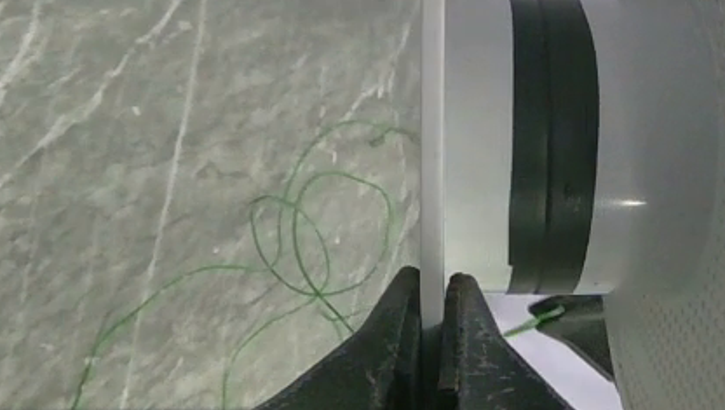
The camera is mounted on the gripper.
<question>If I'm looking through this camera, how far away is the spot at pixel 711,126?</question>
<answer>About 15.6 centimeters from the camera.</answer>
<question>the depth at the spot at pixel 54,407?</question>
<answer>Somewhere near 40.1 centimeters.</answer>
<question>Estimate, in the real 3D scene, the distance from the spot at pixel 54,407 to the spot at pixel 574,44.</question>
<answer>I'd say 33.7 centimeters.</answer>
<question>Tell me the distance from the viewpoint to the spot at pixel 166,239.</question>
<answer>Estimated at 44.3 centimeters.</answer>
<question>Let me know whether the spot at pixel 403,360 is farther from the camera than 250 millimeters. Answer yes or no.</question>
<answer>No.</answer>
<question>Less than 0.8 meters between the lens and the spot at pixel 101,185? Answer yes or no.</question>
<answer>Yes.</answer>
